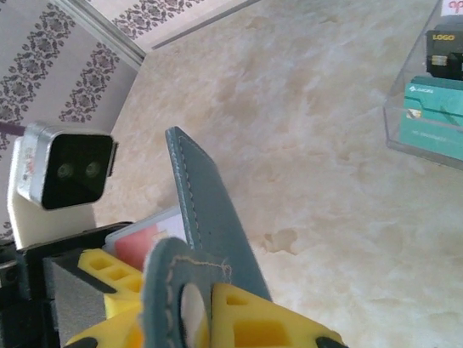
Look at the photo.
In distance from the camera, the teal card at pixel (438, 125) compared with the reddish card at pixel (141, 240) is farther.
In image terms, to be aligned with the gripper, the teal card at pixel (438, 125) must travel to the left.
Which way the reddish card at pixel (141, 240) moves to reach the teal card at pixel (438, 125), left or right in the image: right.
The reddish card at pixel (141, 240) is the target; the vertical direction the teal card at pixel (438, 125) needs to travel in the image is down.
